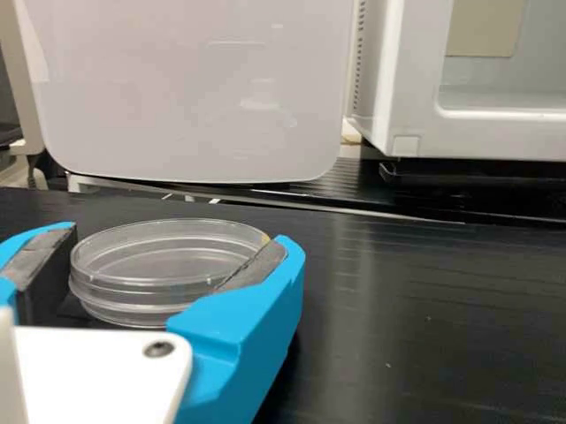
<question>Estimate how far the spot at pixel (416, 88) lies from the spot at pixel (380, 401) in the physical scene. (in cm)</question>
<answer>Somewhere around 22.2 cm.</answer>
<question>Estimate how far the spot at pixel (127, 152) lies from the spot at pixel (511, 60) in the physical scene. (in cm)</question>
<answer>Somewhere around 48.7 cm.</answer>
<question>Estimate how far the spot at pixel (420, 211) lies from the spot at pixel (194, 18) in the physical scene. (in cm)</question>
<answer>Somewhere around 23.4 cm.</answer>
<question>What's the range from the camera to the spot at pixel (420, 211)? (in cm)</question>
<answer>The depth is 32.5 cm.</answer>
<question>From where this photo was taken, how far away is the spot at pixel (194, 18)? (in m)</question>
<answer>0.308 m.</answer>
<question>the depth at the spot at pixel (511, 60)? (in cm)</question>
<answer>Roughly 52.0 cm from the viewpoint.</answer>
